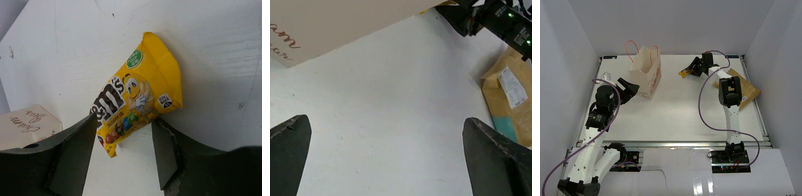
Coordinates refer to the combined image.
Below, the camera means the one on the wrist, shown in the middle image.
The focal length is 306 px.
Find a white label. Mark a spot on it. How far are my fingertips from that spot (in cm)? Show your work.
Where the fingertips would meet: at (385, 123), depth ~ 14.9 cm
White label: at (514, 98), depth ~ 69.2 cm
Ahead = object depth - fingertip depth = 69.2 - 14.9 = 54.3 cm
Right of the fingertips ~ 27.6 cm
Down from the fingertips ~ 0.4 cm
Distance = sqrt(ahead**2 + right**2 + down**2) = sqrt(54.3**2 + 27.6**2 + 0.4**2) = 60.9 cm
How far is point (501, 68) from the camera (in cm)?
69.9
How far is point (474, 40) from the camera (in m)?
0.731
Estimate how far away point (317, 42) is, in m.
0.327
